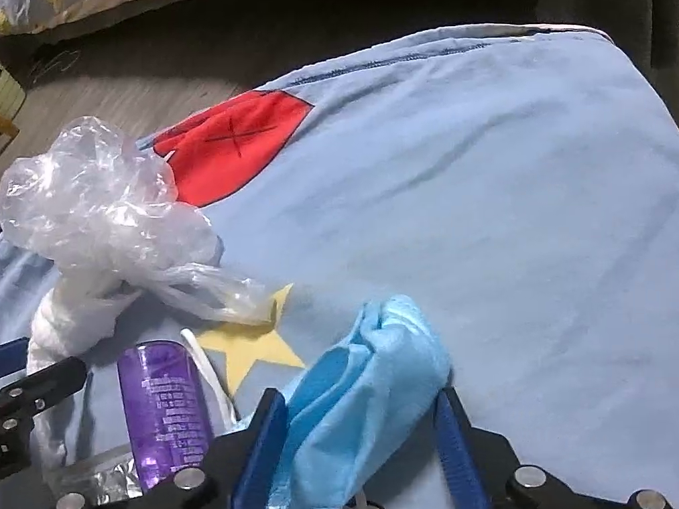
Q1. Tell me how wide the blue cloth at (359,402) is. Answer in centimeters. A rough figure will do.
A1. 4 cm

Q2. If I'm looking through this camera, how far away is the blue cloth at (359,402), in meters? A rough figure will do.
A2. 0.11 m

